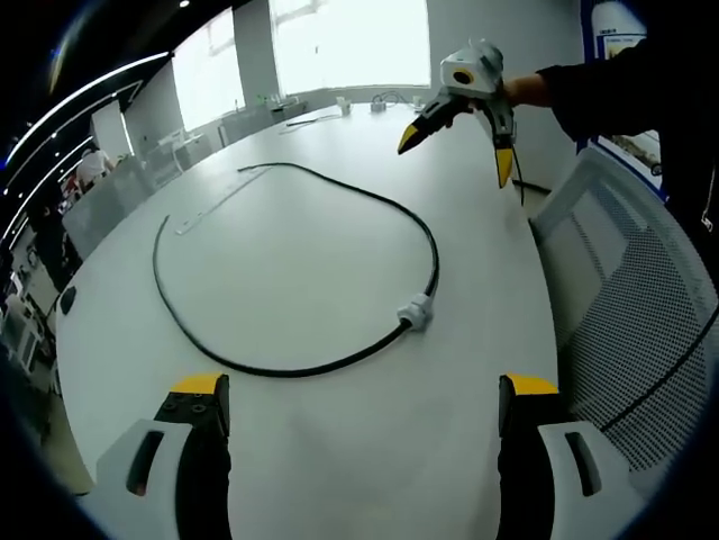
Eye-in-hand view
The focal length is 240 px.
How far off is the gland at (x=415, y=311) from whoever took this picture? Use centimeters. approximately 19.6 cm
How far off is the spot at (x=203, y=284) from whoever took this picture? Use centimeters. approximately 25.8 cm
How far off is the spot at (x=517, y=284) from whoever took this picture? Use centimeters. approximately 22.5 cm
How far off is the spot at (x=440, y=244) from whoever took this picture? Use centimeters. approximately 27.8 cm
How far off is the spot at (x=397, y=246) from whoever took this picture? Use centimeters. approximately 28.0 cm
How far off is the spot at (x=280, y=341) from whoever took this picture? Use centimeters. approximately 19.9 cm
